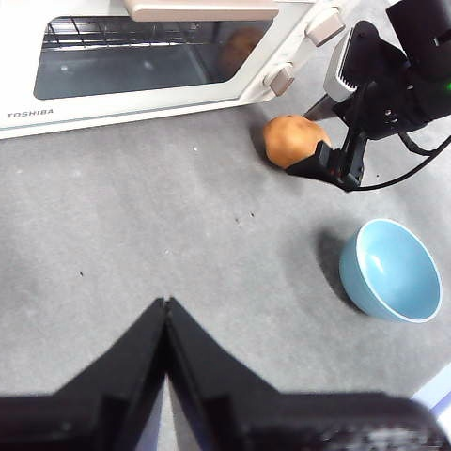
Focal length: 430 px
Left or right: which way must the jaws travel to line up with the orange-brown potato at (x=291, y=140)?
Right
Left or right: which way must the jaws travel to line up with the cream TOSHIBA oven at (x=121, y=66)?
Left
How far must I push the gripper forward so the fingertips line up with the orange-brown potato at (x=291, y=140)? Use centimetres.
40.0 cm
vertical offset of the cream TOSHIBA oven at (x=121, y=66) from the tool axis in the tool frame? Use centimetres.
7.1 cm up
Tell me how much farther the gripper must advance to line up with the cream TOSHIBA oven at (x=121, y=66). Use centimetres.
39.5 cm
